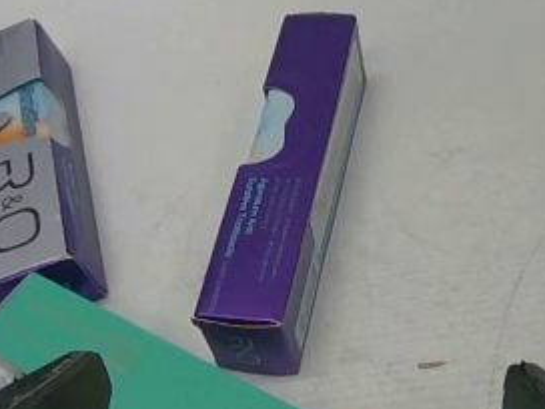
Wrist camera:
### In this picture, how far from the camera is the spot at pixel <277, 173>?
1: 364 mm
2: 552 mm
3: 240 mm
1

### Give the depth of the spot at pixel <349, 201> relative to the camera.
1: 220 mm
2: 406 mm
2

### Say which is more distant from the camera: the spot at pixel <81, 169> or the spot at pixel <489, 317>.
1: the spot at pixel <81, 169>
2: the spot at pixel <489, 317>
1

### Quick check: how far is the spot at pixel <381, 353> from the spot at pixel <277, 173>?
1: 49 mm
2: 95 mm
2

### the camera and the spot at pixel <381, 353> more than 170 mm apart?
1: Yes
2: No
1

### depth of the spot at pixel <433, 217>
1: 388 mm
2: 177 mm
1

